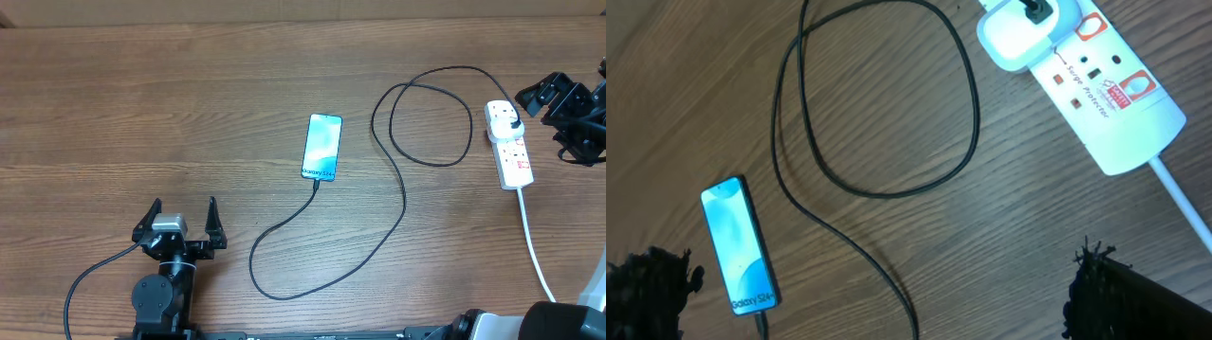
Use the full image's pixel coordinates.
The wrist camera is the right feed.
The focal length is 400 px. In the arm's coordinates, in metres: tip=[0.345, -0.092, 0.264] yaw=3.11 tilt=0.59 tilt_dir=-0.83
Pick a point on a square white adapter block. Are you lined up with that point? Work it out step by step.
Square white adapter block: pixel (1023, 35)
Spot straight below the gripper: (1020, 161)
Gap right in the picture ≈ 0.007 m
Gap up in the picture ≈ 0.096 m
Picture right, in the arm's axes = (cos(yaw), sin(yaw)) = (cos(3.11), sin(3.11)) = (-1.000, 0.032)
Picture up, in the arm's axes = (-sin(yaw), cos(yaw)) = (-0.032, -1.000)
Move = gap right · picture right + gap up · picture up = 0.007 · (-1.000, 0.032) + 0.096 · (-0.032, -1.000) = (-0.010, -0.096) m
Target = tip + move = (0.345, -0.092) + (-0.010, -0.096) = (0.335, -0.188) m
Distance to move = √((-0.010)² + (-0.096)²) = 0.097 m
Lined up (within 0.02 m)? 0.097 ≥ 0.02, so no
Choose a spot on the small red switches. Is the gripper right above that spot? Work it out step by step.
Small red switches: pixel (1131, 92)
Spot straight below the gripper: (1020, 161)
Gap right in the picture ≈ 0.078 m
Gap up in the picture ≈ 0.057 m
Picture right, in the arm's axes = (cos(yaw), sin(yaw)) = (cos(3.11), sin(3.11)) = (-1.000, 0.032)
Picture up, in the arm's axes = (-sin(yaw), cos(yaw)) = (-0.032, -1.000)
Move = gap right · picture right + gap up · picture up = 0.078 · (-1.000, 0.032) + 0.057 · (-0.032, -1.000) = (-0.080, -0.055) m
Target = tip + move = (0.345, -0.092) + (-0.080, -0.055) = (0.265, -0.147) m
Distance to move = √((-0.080)² + (-0.055)²) = 0.097 m
Lined up (within 0.02 m)? 0.097 ≥ 0.02, so no
